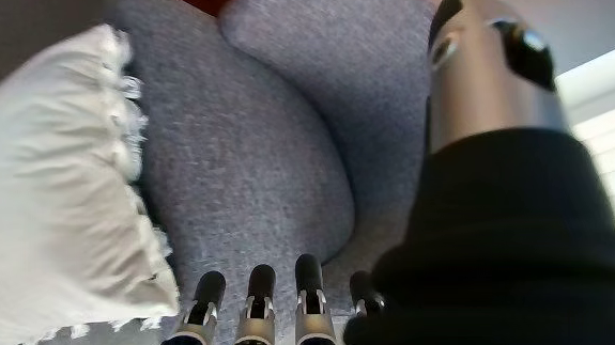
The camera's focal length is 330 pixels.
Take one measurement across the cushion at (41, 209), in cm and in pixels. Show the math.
Real size ≈ 32.8 cm
Endpoints: (15, 70), (64, 328)
Size in the image = sqrt((64 - 15)^2 + (328 - 70)^2) = 263 px
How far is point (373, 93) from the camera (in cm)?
87.8
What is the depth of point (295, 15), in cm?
68.5
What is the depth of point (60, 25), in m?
0.878
